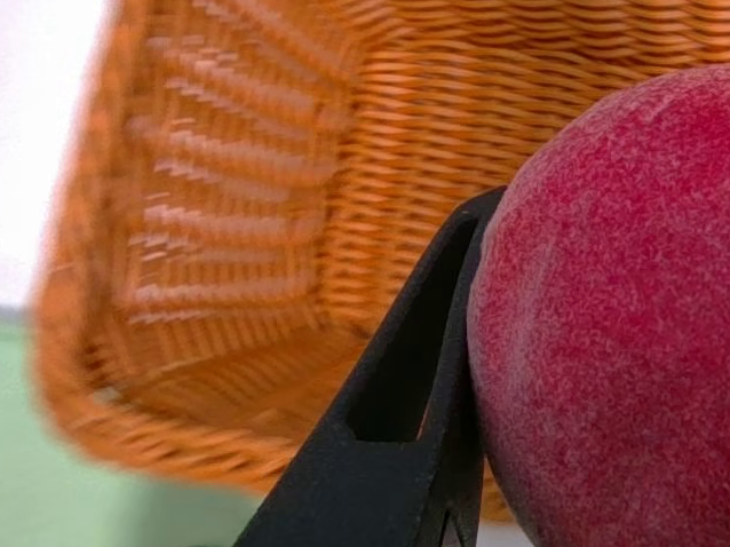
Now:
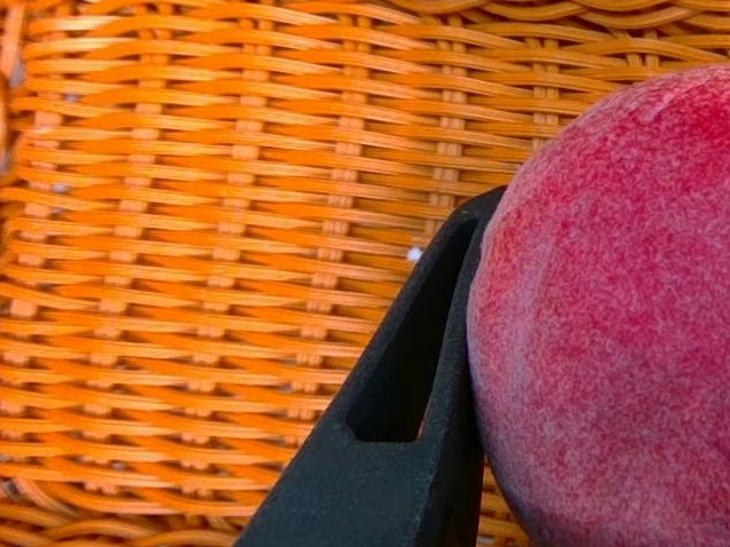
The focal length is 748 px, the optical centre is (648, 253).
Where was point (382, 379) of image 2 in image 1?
on the gripper
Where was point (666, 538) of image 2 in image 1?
moved
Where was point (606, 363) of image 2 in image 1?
moved
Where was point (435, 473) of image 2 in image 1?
on the gripper
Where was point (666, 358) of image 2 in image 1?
moved
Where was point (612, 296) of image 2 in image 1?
moved
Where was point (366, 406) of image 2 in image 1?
on the gripper
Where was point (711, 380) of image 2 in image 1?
moved
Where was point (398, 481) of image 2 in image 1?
on the gripper
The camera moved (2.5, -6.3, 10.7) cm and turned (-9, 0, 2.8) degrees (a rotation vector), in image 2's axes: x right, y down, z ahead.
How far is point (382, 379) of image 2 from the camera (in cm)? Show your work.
Same point in image 1: it moves with the camera, so can't triangulate
Depth ≈ 9.6 cm
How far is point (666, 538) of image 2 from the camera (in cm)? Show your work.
Same point in image 1: it moved, so can't triangulate
Depth ≈ 8.3 cm
